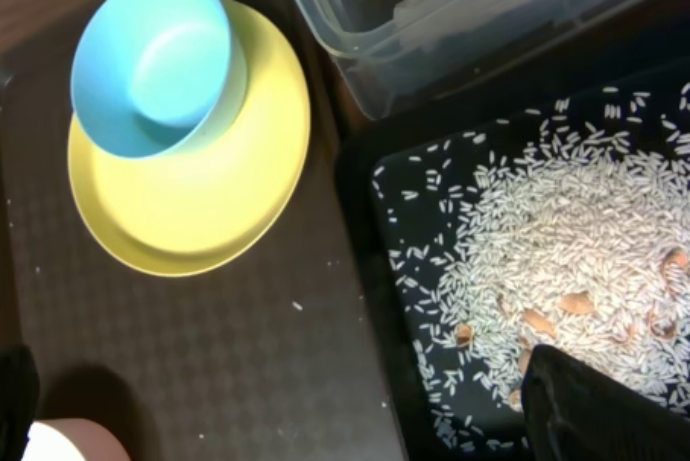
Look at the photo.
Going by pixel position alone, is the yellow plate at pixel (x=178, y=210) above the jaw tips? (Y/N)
Y.

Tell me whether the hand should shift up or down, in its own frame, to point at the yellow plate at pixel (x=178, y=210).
Down.

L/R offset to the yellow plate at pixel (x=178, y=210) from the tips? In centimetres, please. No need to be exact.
Left by 7 centimetres.

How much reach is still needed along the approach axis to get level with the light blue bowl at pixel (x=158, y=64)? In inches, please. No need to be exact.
11 inches.

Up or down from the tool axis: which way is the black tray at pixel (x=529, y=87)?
Up.

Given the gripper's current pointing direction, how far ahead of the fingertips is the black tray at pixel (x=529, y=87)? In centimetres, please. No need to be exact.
19 centimetres.

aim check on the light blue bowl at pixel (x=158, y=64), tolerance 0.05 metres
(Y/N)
N.

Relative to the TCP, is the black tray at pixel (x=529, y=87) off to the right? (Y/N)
Y.

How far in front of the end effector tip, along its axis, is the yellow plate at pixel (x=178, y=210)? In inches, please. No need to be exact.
9 inches.

